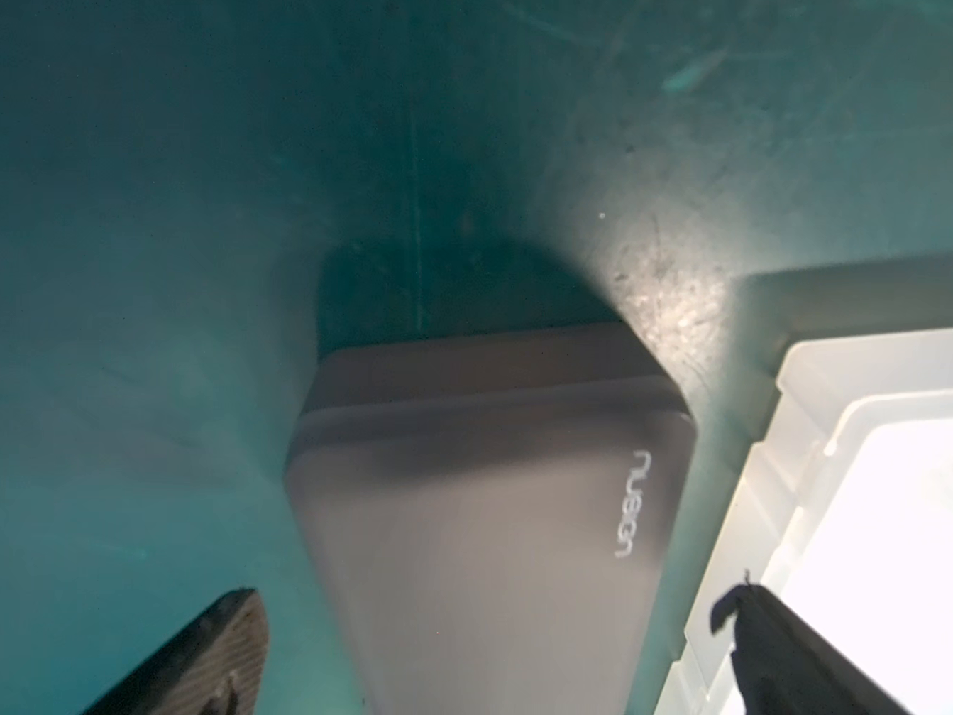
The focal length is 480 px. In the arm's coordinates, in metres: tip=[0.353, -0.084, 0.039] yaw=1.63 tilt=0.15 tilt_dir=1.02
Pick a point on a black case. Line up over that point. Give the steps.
Black case: at (492, 527)
Where the gripper would land: (500, 586)
Offset right in the image ≈ -0.001 m
Offset up in the image ≈ 0.018 m
Image right, in the arm's axes = (cos(yaw), sin(yaw)) = (cos(1.63), sin(1.63)) = (-0.059, 0.998)
Image up, in the arm's axes = (-sin(yaw), cos(yaw)) = (-0.998, -0.059)
Move = offset right · image right + offset up · image up = -0.001 · (-0.059, 0.998) + 0.018 · (-0.998, -0.059) = (-0.018, -0.002) m
Target = tip + move = (0.353, -0.084) + (-0.018, -0.002) = (0.335, -0.086) m
Distance to move = √((-0.018)² + (-0.002)²) = 0.018 m
Lined up already (within 0.02 m)? 0.018 < 0.02, so yes
